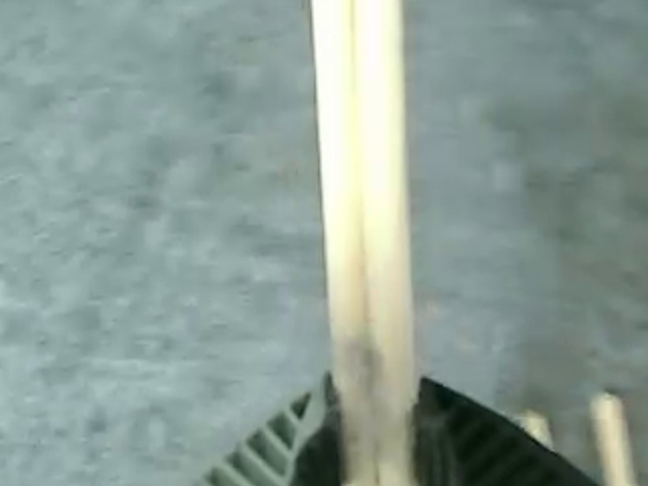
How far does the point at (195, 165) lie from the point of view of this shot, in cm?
20 centimeters
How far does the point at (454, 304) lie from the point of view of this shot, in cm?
21 centimeters
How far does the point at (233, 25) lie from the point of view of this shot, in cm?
19 centimeters
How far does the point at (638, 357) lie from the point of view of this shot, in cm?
21 centimeters
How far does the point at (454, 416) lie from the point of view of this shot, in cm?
12 centimeters
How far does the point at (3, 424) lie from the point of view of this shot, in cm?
22 centimeters
